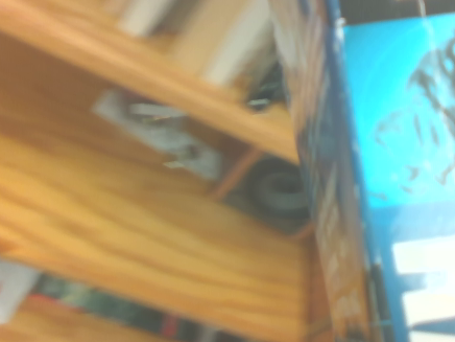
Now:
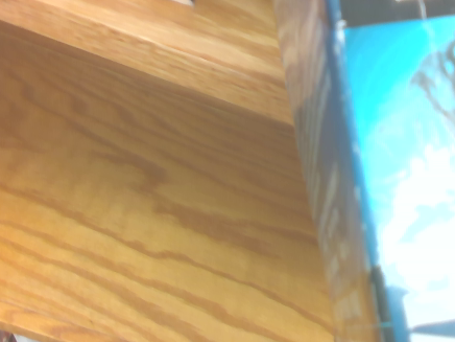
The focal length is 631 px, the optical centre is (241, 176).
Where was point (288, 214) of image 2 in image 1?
[71, 120]
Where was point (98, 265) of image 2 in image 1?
out of view
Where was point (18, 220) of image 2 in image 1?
out of view
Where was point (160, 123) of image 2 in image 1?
out of view
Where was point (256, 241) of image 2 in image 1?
[40, 139]
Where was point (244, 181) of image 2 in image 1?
[34, 89]
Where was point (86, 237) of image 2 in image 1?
out of view
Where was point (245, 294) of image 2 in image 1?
[28, 180]
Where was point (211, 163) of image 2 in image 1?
[4, 71]
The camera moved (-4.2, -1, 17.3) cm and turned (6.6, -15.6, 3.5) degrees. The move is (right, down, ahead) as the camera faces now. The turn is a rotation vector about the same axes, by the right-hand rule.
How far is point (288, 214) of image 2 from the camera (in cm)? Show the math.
In image 1: (71, 120)
Lens distortion: small
Corrected for the turn = (71, 120) rotated by (-6.6, 15.6, -3.5) degrees = (246, 199)
Disparity in x = 246 - 288 = -42 px
Pixels from centre = 246 - 241 = 5 px
Depth = (focal length * move right - pixels from centre * move ahead) / disparity = (631 * (-4.2) - 5 * 17.3) / (-42) = (-2650.2 - 86.5) / (-42) = -2736.7 / (-42) = 65.2 cm
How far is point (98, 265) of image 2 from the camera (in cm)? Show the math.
In image 1: out of view, so can't triangulate
Depth: about 57.1 cm
